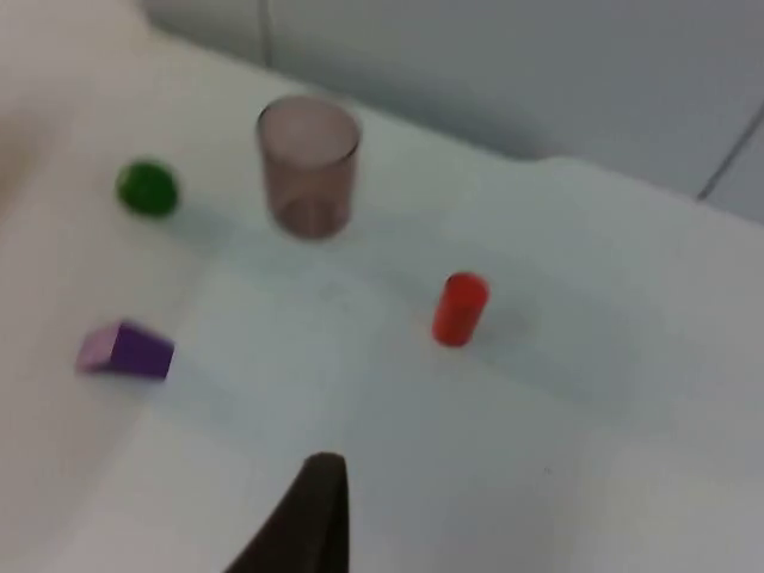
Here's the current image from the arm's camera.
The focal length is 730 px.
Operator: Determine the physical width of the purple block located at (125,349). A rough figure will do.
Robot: In reality, the purple block located at (125,349) is 3 cm wide.
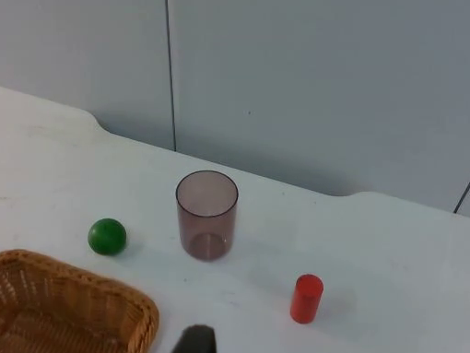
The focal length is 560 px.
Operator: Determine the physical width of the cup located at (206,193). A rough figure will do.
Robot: In reality, the cup located at (206,193) is 6 cm wide.
